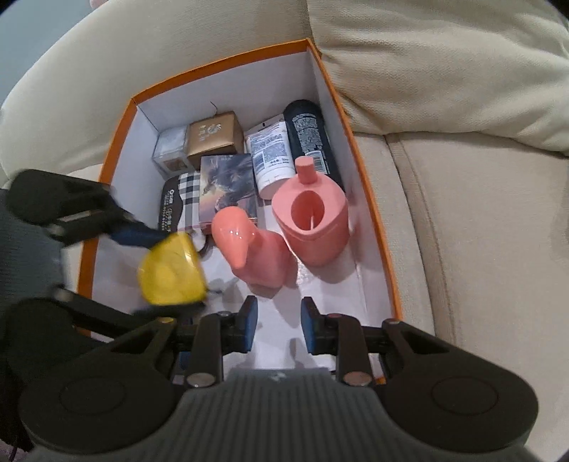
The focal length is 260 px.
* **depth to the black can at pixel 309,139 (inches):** 9.7
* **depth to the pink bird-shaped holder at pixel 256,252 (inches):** 6.7
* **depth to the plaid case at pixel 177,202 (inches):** 10.3
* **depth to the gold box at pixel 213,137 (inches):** 10.1
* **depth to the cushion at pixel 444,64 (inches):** 7.0
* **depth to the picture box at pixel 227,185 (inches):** 9.7
